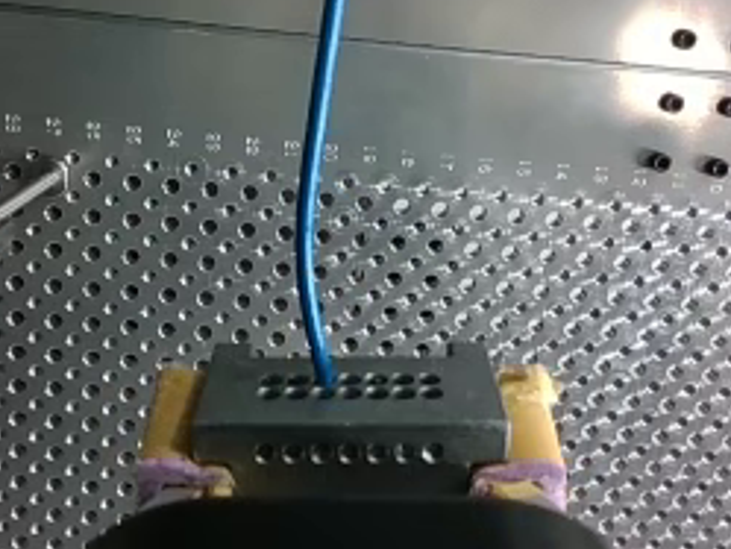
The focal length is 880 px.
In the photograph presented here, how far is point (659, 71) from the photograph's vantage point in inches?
17.61

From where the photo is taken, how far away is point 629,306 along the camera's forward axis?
0.486 metres

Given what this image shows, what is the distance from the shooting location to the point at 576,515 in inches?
20.85

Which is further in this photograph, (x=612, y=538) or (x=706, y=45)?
(x=612, y=538)

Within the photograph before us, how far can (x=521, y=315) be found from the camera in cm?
48.6

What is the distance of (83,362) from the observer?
485 mm

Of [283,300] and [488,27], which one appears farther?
[283,300]

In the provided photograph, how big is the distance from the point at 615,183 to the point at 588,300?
6.6 cm

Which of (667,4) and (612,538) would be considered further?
(612,538)

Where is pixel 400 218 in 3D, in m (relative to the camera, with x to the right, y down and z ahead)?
(0.019, -0.029, 0.466)

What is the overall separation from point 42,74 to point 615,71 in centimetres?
28.5

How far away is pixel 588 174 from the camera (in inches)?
18.18

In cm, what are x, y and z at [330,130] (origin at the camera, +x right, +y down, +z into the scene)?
(-1.8, -7.3, 45.0)

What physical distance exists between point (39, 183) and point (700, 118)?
0.329m

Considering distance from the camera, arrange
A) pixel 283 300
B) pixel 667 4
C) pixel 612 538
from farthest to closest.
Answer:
pixel 612 538 > pixel 283 300 > pixel 667 4

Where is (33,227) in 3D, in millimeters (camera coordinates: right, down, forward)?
(-176, -25, 465)

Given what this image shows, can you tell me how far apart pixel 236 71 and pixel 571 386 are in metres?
0.251

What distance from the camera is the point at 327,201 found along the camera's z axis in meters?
0.468

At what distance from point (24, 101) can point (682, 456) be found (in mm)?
410

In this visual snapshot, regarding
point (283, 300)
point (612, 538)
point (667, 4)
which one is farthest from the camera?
point (612, 538)

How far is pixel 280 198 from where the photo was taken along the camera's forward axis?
1.511ft

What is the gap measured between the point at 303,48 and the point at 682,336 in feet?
0.849

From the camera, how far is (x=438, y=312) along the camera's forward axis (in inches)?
19.03
